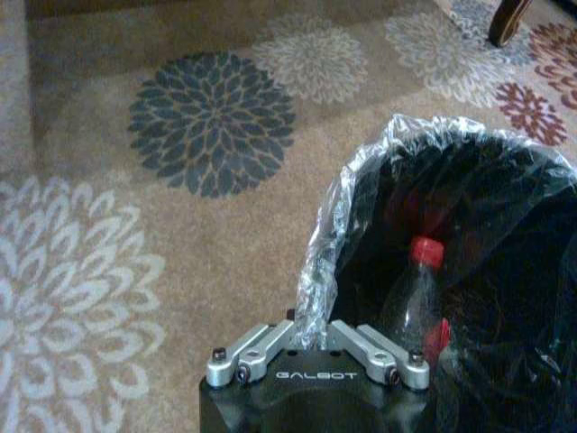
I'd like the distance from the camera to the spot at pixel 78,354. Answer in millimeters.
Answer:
Its depth is about 416 millimeters.
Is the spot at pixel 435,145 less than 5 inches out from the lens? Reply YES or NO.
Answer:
NO
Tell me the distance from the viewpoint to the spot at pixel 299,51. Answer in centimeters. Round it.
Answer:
Close to 82 centimeters.
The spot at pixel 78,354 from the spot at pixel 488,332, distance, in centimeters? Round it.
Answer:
approx 51 centimeters
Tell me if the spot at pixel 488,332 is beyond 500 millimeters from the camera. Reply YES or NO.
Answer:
NO
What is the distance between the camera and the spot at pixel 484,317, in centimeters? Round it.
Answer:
The camera is 26 centimeters from the spot at pixel 484,317.
